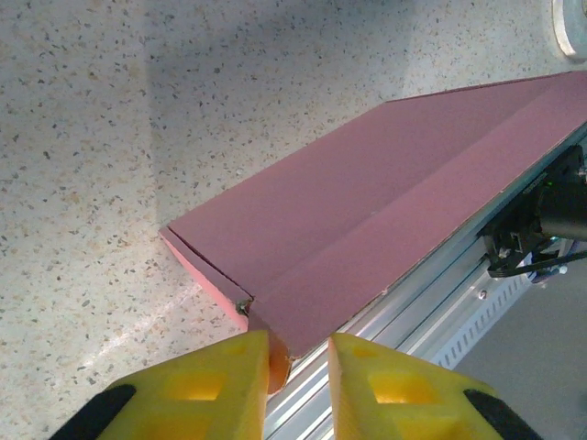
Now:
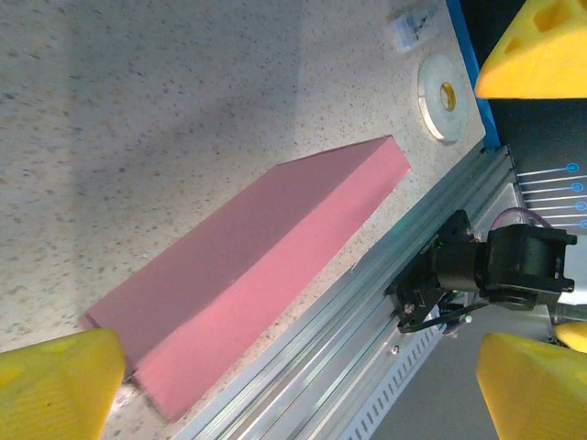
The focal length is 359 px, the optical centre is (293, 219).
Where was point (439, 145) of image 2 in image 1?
[566, 63]
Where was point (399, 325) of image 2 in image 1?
[490, 269]
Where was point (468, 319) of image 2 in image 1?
[562, 270]
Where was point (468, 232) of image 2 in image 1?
[580, 172]
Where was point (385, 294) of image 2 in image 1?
[478, 236]
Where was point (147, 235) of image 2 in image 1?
[242, 149]
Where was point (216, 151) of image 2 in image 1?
[319, 54]
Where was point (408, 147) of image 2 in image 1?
[530, 63]
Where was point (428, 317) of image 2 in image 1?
[521, 264]
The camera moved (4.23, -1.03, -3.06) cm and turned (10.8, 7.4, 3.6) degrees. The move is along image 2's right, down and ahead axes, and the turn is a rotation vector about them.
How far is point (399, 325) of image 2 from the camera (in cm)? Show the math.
Match in image 1: (490, 269)
Lens distortion: small
With the camera's turn undone = (490, 269) rotated by (-10.8, -7.4, -3.6) degrees = (445, 324)
Disparity in x = 445 − 399 = 46 px
Pixels from centre = 445 − 293 = 152 px
Depth = (focal length × move right − pixels from centre × move ahead) / disparity = (359 × 4.23 − 152 × (-3.06)) / 46 = (1518.57 − (-465.12)) / 46 = 1983.69 / 46 = 43.1 cm
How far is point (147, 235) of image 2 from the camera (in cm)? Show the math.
Match in image 1: (242, 149)
Lens distortion: small
With the camera's turn undone = (242, 149) rotated by (-10.8, -7.4, -3.6) degrees = (193, 221)
Disparity in x = 193 − 147 = 46 px
Pixels from centre = 193 − 293 = -100 px
Depth = (focal length × move right − pixels from centre × move ahead) / disparity = (359 × 4.23 − (-100) × (-3.06)) / 46 = (1518.57 − 306) / 46 = 1212.57 / 46 = 26.4 cm
